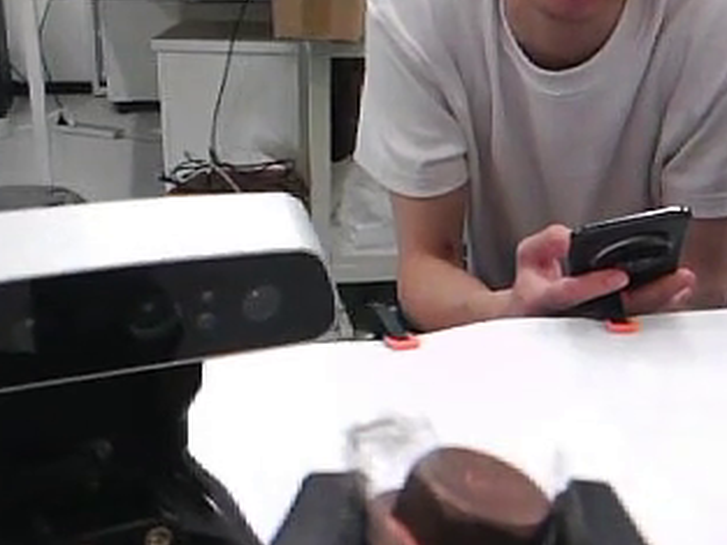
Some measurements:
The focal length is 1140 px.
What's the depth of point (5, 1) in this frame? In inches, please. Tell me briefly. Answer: Looking through the camera, point (5, 1) is about 125.1 inches away.
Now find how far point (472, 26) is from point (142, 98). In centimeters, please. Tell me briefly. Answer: From point (142, 98) to point (472, 26) it is 229.6 centimeters.
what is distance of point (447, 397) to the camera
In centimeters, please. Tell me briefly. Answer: The distance from the camera to point (447, 397) is 61.8 centimeters.
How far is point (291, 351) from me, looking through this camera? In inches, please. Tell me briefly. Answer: The range from the camera to point (291, 351) is 26.8 inches.
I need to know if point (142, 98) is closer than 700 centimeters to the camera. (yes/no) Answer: yes
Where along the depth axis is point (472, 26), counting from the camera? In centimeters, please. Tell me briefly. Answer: Seen from the camera, point (472, 26) lies at a depth of 93.3 centimeters.
